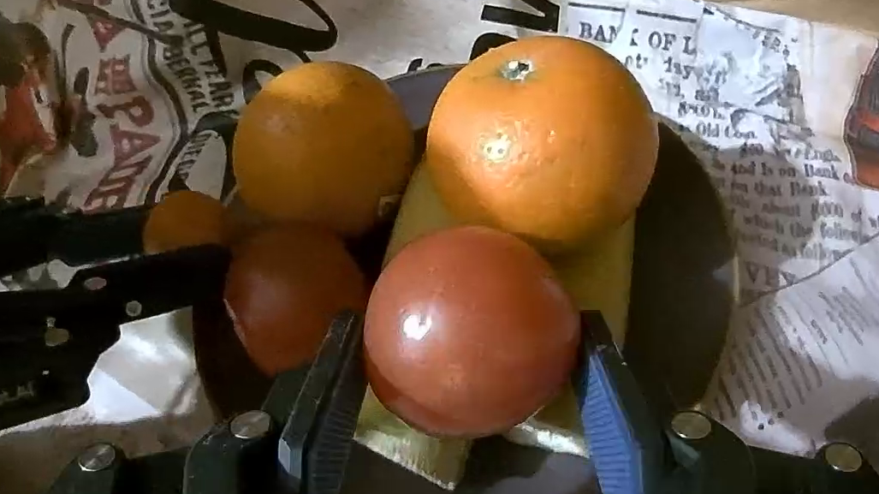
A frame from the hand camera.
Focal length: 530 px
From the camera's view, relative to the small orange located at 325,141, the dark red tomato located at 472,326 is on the right.
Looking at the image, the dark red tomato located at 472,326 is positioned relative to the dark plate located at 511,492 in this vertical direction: up.
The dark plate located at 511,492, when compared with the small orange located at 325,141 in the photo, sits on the right.
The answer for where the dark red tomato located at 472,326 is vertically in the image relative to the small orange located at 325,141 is down.
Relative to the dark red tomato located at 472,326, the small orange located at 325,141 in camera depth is farther.
